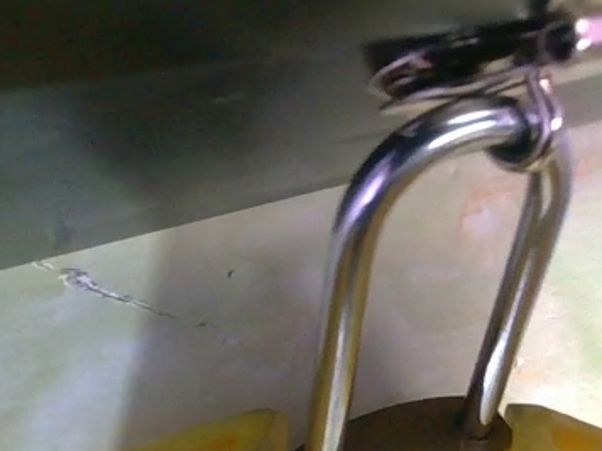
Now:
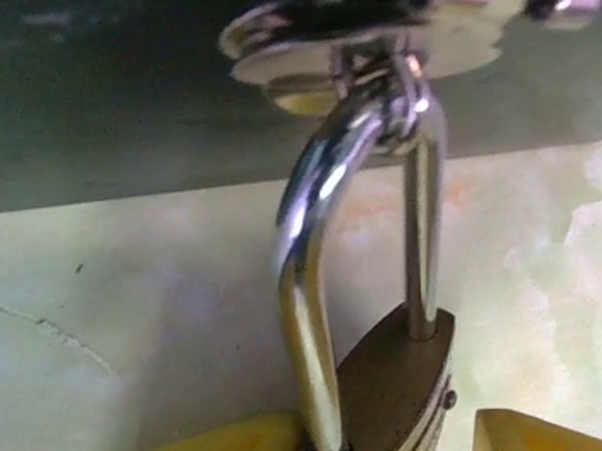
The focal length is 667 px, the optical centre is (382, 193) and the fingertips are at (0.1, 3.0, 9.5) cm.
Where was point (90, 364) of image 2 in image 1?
[243, 358]
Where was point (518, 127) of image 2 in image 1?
out of view
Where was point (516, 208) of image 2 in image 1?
out of view
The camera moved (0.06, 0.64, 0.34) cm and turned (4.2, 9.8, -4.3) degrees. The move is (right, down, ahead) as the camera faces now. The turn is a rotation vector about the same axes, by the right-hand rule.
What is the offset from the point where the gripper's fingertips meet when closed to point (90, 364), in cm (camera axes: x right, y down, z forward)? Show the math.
Same point in image 1: (243, 358)
Lens distortion: small
Without the rotation = (243, 358) rotated by (-4.2, -9.8, 4.3) degrees = (99, 405)
Shift in y = 405 - 364 = 41 px
Pixels from centre = 405 - 193 = 212 px
Depth = (focal length * move down - pixels from centre * move ahead) / shift = (667 * 0.64 - 212 * 0.34) / 41 = (426.88 - 72.08) / 41 = 354.8 / 41 = 8.7 cm
Right of the camera = (x - centre x) * depth / focal length = (90 - 382) * 8.7 / 667 = -3.8 cm
Down from the camera = (y - centre y) * depth / focal length = (364 - 193) * 8.7 / 667 = 2.2 cm
Offset = (right, down, depth) - fingertips = (-3.8, 2.2, 8.7) - (0.1, 3.0, 9.5) = (-3.9, -0.8, -0.8) cm
Would closing now pinch that exact spot? maybe
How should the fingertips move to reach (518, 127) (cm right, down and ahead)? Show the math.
Same point in image 1: out of view, so can't triangulate
Estimated depth: about 11.5 cm
Right of the camera = (x - centre x) * depth / focal length = (518 - 382) * 11.5 / 667 = 2.3 cm
Down from the camera = (y - centre y) * depth / focal length = (127 - 193) * 11.5 / 667 = -1.1 cm
Offset = (right, down, depth) - fingertips = (2.3, -1.1, 11.5) - (0.1, 3.0, 9.5) = (2.2, -4.1, 2.0) cm
Would closing now pinch that exact spot? no
